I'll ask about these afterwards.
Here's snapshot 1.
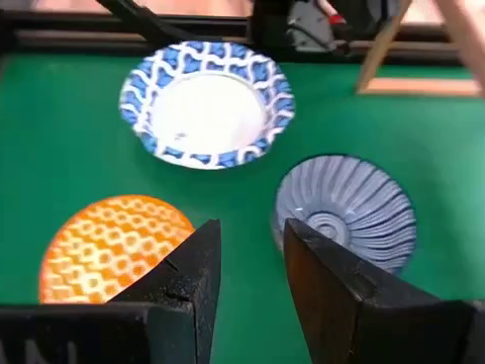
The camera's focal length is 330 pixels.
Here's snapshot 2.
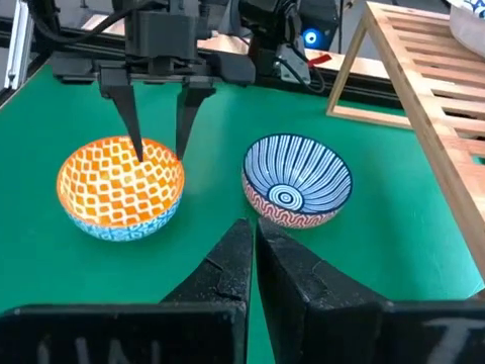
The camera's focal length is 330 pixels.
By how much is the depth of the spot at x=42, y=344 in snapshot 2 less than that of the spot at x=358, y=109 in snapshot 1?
379 mm

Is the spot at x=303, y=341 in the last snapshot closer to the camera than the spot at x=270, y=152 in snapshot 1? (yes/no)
yes

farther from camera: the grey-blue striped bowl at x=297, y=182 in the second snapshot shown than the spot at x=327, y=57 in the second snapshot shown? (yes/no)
no

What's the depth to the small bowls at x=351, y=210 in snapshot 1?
320 mm

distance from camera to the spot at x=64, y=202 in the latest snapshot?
283 mm

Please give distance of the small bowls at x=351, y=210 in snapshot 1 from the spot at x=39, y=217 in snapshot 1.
305 mm

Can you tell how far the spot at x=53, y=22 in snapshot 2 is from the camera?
510 mm

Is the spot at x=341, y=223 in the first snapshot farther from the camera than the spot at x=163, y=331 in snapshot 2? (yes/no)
yes

